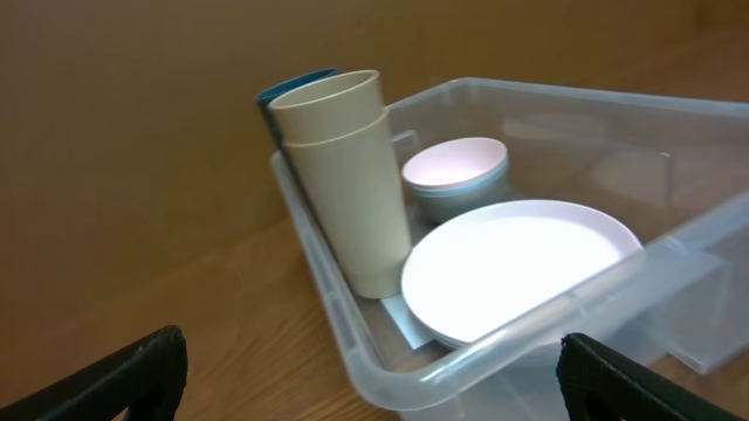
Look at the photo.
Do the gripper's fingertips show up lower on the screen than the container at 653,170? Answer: yes
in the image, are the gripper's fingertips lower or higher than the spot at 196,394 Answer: higher
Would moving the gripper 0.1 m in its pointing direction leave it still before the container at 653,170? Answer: yes
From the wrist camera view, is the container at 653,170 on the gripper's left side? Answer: no
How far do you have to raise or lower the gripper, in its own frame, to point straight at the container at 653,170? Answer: down by 0.028 m
